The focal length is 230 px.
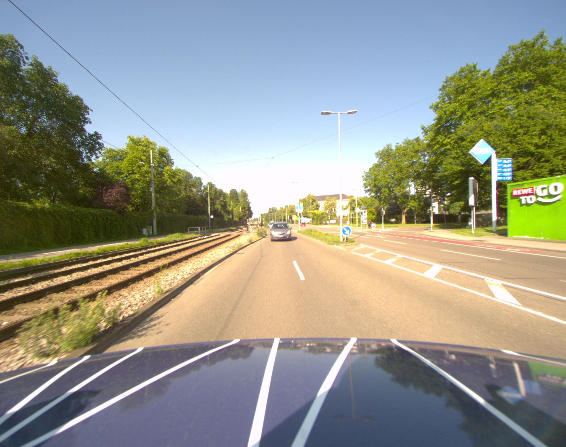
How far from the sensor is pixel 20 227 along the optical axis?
12606 mm

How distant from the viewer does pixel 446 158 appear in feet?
105

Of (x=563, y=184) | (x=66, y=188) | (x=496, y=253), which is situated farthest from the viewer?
(x=66, y=188)

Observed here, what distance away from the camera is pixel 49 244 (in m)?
14.0

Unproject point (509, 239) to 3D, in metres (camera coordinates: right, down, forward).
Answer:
(15.34, 1.11, 15.82)

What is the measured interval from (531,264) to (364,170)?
4924 cm

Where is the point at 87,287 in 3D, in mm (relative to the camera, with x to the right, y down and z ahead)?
(-5611, 1829, 6341)

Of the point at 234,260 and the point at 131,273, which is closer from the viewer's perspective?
the point at 131,273

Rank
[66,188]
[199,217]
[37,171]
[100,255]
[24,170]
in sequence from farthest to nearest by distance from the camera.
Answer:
1. [199,217]
2. [66,188]
3. [37,171]
4. [24,170]
5. [100,255]

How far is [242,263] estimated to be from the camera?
9.43 meters

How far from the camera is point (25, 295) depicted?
577 cm

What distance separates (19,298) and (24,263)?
6017mm

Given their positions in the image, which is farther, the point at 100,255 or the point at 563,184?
the point at 563,184

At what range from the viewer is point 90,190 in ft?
71.9

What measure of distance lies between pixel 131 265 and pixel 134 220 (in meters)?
16.5

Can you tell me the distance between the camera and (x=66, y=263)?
32.4ft

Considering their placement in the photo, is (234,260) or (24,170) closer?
(234,260)

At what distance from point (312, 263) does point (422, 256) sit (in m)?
5.07

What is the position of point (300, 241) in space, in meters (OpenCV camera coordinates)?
(1.37, 1.47, 18.49)

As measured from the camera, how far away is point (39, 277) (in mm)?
7768

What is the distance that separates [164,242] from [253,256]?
12.2m

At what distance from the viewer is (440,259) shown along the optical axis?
9.36 meters

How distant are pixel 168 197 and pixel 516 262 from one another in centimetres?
3592
